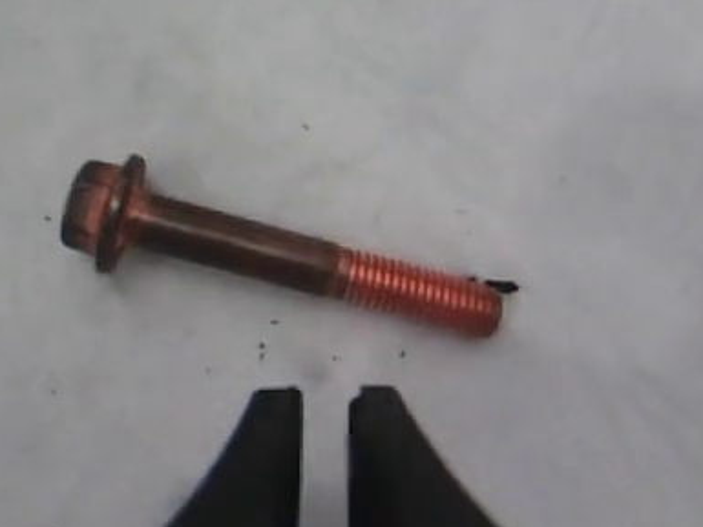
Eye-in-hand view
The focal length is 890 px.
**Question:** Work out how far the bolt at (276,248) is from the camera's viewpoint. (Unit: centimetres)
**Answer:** 15.2 cm

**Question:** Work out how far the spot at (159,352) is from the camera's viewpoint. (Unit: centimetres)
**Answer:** 16.0 cm

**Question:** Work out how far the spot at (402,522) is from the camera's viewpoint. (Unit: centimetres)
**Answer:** 8.1 cm

